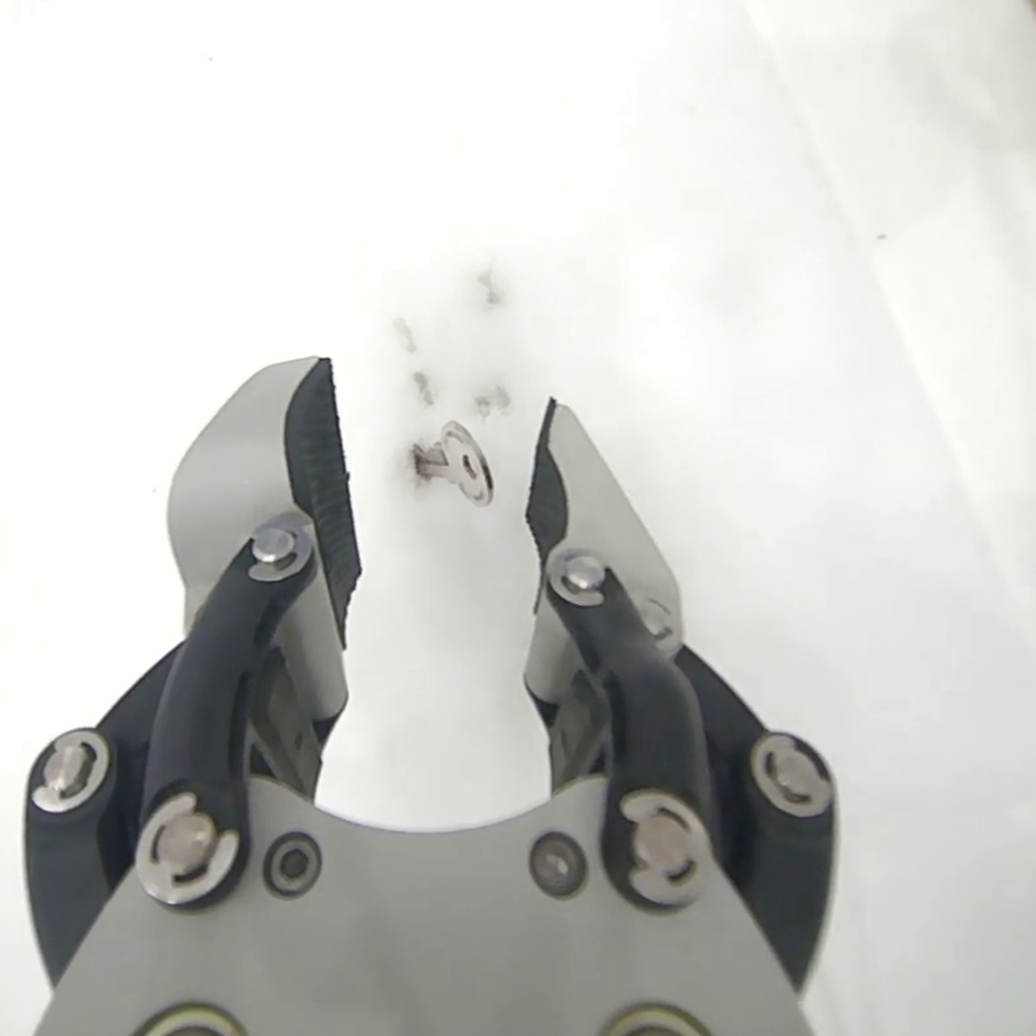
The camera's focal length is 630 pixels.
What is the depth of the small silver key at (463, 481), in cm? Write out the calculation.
Physical size ≈ 2.1 cm
Opposite edges: (434, 441), (481, 506)
Size in the image = sqrt((481 - 434)^2 + (506 - 441)^2) = 80 px
Depth = focal length * physical size / size in the image = 630 * 2.1 / 80 = 16.5 cm
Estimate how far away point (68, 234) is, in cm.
18.8
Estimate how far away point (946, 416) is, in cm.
13.6
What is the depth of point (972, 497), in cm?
13.6
